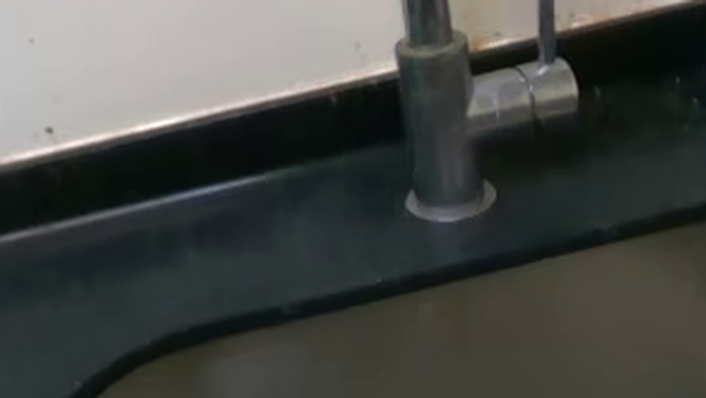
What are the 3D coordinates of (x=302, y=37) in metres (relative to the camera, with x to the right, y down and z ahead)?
(-0.031, -0.095, 0.460)

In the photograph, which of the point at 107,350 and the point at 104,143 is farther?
the point at 104,143

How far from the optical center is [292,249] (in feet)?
1.305

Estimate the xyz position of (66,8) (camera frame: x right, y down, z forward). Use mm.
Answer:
(-163, -108, 428)

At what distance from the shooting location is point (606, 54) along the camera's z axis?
488mm

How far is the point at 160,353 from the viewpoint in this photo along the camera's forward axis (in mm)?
349

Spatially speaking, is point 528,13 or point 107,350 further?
point 528,13

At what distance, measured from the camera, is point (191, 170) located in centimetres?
46.2

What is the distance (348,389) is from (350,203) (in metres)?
0.101

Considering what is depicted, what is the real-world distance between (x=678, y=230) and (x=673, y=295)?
0.031 meters

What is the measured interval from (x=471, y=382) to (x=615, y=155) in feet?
0.478

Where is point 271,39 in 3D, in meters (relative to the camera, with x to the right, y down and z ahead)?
(-0.049, -0.094, 0.457)

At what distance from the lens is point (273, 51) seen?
1.510 feet

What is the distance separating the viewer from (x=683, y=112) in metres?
0.457

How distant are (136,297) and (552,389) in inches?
8.00

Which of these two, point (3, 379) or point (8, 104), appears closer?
point (3, 379)

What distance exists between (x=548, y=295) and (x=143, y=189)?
0.235 metres

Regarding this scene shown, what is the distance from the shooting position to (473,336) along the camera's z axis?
0.373m

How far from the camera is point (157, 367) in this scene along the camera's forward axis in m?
0.349

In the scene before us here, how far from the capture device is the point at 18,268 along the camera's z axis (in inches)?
16.76

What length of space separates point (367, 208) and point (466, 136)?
0.067m
